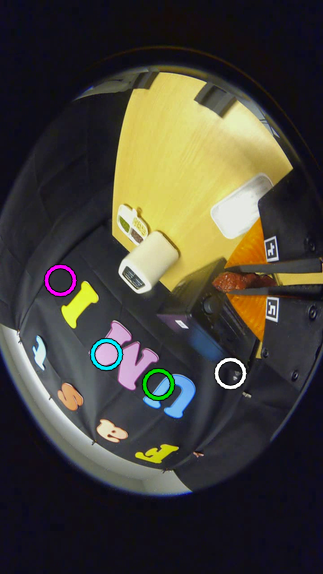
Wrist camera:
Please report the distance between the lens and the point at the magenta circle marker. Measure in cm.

72.2

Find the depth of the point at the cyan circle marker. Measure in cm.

71.1

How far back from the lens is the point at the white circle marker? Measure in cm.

83.1

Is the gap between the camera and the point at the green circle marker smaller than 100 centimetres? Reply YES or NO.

YES

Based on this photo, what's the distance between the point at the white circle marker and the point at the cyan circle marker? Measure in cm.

97.5

